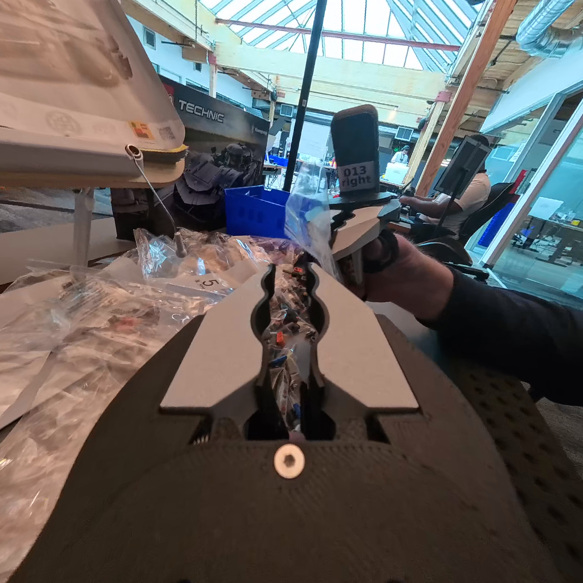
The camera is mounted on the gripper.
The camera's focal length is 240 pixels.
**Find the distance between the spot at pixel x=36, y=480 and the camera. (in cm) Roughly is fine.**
15 cm

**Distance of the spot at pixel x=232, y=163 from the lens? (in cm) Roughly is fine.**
57 cm

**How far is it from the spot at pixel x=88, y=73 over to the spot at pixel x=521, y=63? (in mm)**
6686 mm

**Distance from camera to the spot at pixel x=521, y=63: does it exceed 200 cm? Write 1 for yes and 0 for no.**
1

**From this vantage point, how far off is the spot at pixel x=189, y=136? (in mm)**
440 mm

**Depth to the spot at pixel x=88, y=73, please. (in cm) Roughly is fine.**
20 cm

